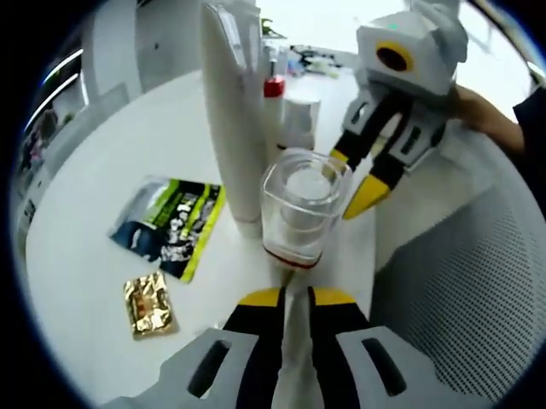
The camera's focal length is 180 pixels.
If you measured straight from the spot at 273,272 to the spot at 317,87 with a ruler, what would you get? 63.2cm.
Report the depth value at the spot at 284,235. 8.6cm.
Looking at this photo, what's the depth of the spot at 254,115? 8.4cm.
